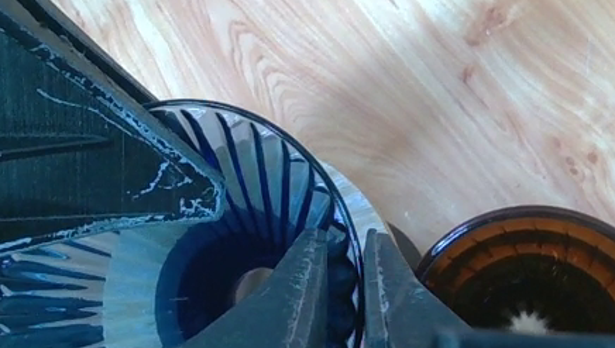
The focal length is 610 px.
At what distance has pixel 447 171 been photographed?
12.53 inches

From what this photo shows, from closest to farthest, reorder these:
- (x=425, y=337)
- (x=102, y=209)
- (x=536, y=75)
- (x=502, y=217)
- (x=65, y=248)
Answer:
(x=425, y=337)
(x=102, y=209)
(x=65, y=248)
(x=502, y=217)
(x=536, y=75)

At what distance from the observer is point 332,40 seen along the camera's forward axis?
35.3cm

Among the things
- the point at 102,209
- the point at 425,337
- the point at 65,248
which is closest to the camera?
the point at 425,337

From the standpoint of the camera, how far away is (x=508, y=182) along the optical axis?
30.8 cm

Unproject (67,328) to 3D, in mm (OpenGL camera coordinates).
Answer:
(-68, -44, -175)

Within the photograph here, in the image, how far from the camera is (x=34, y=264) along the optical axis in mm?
166

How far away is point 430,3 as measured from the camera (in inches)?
13.32

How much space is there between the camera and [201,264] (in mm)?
192

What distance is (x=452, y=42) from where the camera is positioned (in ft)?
1.084

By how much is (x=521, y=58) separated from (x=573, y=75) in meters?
0.028

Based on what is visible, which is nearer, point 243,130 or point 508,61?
point 243,130

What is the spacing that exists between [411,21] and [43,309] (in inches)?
9.79

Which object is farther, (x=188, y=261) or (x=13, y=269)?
(x=188, y=261)

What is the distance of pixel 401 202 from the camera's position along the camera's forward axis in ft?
1.059

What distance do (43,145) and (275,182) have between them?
55 millimetres

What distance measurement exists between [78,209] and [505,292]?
204mm

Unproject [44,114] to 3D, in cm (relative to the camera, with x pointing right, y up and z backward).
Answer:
(-5.8, 1.3, -13.7)

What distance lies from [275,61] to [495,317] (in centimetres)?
19.0

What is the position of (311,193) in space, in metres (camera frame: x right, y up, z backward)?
(0.001, -0.005, -0.150)

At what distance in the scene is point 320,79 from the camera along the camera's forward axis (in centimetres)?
35.1

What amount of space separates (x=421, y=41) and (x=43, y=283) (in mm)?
240

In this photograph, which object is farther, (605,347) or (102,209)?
(102,209)
